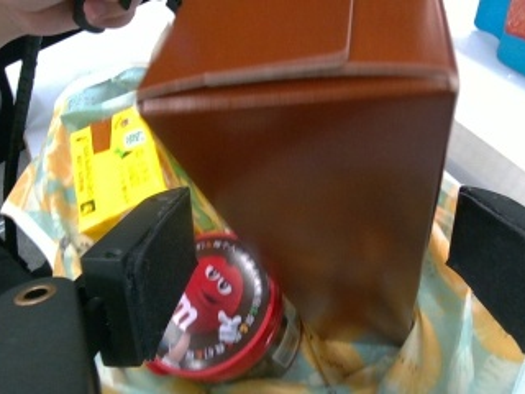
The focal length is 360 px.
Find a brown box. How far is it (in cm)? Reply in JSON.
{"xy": [297, 89], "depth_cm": 5.9}
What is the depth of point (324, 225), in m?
0.09
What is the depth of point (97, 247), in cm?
6.9
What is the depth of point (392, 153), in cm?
6.7
